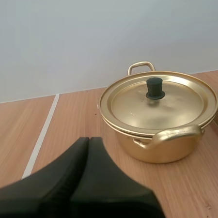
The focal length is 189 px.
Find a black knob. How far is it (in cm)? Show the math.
Pixel: (154, 89)
Endpoints: (155, 77), (155, 99)
Span in pixels = 99 - 77 = 22 px
Physical span ≈ 3.2 cm
Depth = focal length × physical span / span in pixels = 189 × 3.2 / 22 = 27.5 cm
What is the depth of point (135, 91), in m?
0.311
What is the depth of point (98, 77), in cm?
48.6
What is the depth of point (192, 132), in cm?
18.6
